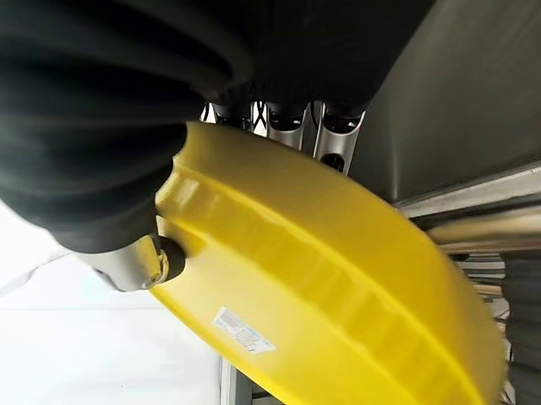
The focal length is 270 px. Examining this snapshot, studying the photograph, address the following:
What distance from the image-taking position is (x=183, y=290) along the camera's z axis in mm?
152

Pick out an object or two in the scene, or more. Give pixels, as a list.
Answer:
- plate [338, 313]

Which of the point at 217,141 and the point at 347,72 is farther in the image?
the point at 217,141

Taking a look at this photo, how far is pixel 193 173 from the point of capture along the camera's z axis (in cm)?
8.8

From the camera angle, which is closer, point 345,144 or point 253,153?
point 253,153

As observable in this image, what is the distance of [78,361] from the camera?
14.61 inches

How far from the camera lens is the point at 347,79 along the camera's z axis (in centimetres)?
7.1

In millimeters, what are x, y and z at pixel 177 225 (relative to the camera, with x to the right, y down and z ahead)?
(-27, 3, 88)

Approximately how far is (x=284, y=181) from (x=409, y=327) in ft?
0.191

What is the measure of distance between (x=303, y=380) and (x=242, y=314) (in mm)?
60

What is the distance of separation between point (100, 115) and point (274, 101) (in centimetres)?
5.6

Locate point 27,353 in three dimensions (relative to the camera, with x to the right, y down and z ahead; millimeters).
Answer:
(-314, 187, 357)

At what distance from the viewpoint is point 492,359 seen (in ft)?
0.317

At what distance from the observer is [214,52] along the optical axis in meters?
0.049

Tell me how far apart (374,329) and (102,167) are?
3.18 inches

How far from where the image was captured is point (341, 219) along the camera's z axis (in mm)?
85

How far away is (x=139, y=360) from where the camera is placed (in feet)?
1.279

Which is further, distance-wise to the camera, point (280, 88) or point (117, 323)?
point (117, 323)
